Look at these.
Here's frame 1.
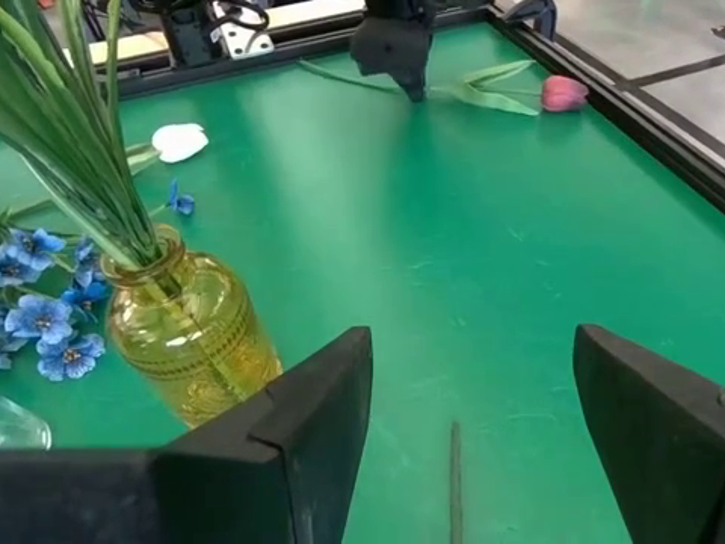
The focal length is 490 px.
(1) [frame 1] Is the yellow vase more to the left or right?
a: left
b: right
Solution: a
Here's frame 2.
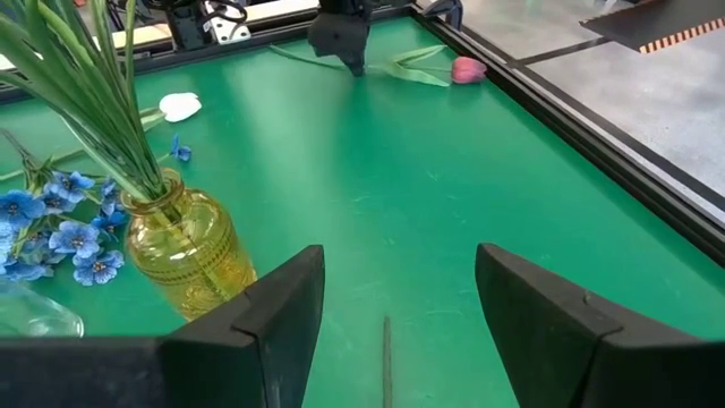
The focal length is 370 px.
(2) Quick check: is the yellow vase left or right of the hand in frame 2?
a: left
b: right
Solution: a
